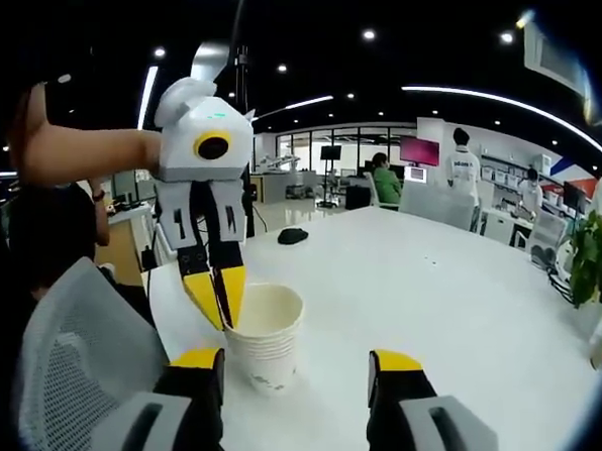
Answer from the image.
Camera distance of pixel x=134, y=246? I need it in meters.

1.369 meters

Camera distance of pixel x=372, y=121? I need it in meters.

5.066 meters

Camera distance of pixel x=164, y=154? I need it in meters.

0.135 meters

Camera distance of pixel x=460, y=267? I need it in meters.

0.477 meters

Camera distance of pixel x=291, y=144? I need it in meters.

5.619 meters

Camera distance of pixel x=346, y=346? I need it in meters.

0.255 meters

